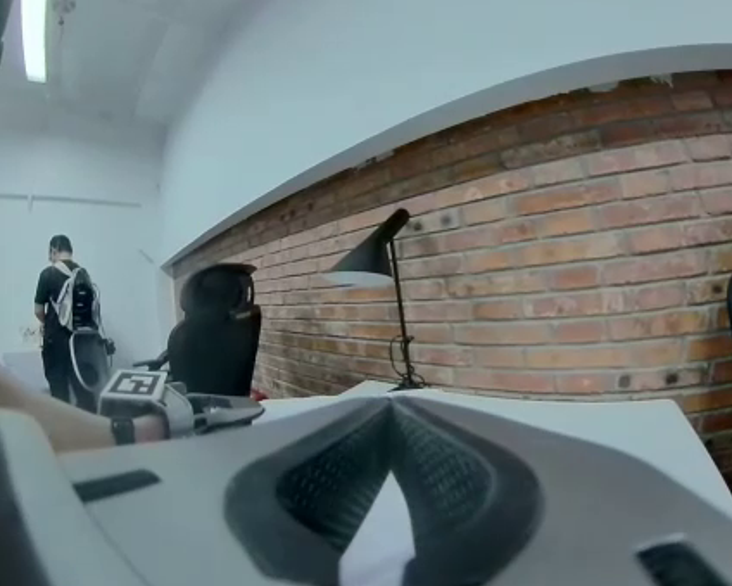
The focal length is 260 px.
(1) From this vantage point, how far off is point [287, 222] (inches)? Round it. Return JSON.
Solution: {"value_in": 42}
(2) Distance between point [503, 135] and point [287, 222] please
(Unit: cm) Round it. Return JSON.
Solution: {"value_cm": 88}
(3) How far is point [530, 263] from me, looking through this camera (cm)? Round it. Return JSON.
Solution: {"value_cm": 51}
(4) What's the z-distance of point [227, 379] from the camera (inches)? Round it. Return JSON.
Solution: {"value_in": 31}
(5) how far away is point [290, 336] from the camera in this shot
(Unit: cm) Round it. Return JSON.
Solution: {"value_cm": 111}
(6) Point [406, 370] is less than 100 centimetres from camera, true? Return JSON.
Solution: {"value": true}
